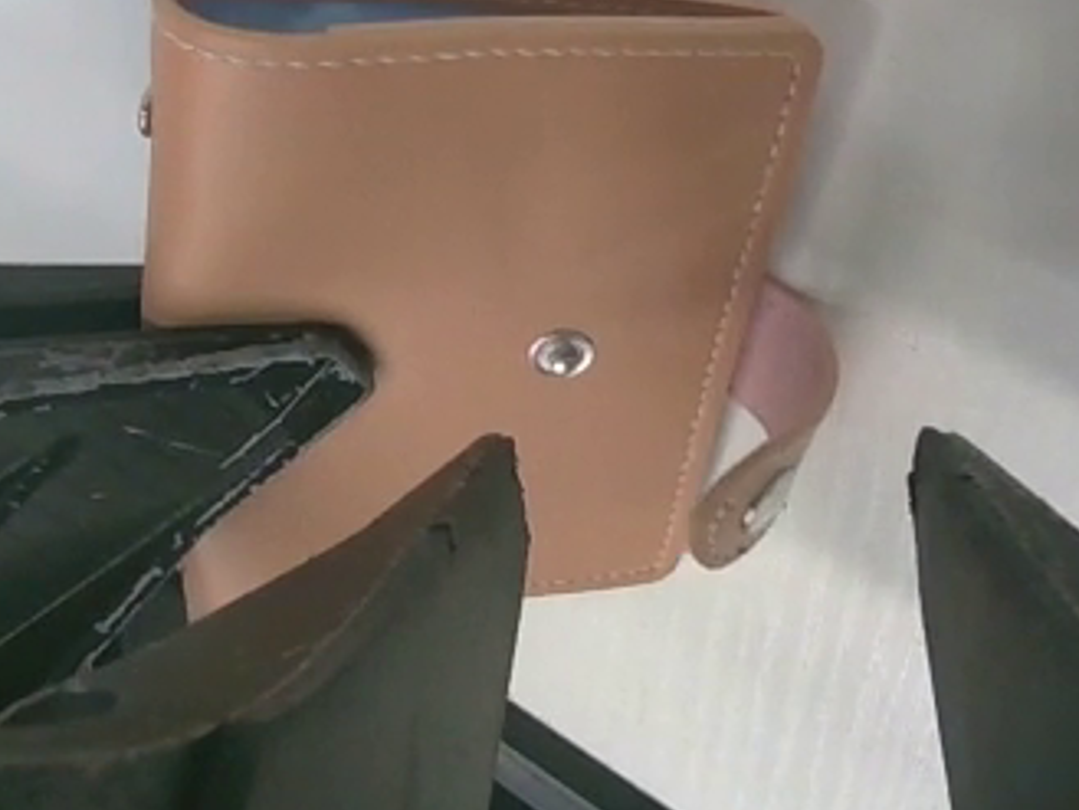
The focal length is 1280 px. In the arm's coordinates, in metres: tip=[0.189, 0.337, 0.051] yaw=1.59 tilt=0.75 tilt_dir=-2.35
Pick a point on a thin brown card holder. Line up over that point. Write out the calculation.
Thin brown card holder: pixel (513, 178)
Going straight down, the gripper lands at: (877, 347)
Offset right in the picture ≈ -0.027 m
Offset up in the picture ≈ 0.030 m
Picture right, in the arm's axes = (cos(yaw), sin(yaw)) = (cos(1.59), sin(1.59)) = (-0.019, 1.000)
Picture up, in the arm's axes = (-sin(yaw), cos(yaw)) = (-1.000, -0.019)
Move = offset right * picture right + offset up * picture up = -0.027 * (-0.019, 1.000) + 0.030 * (-1.000, -0.019) = (-0.029, -0.028) m
Goal = tip + move = (0.189, 0.337) + (-0.029, -0.028) = (0.160, 0.309) m
Length of the move = sqrt((-0.029)^2 + (-0.028)^2) = 0.040 m
Lined up before the move (within 0.02 m)? 0.040 >= 0.02, so no
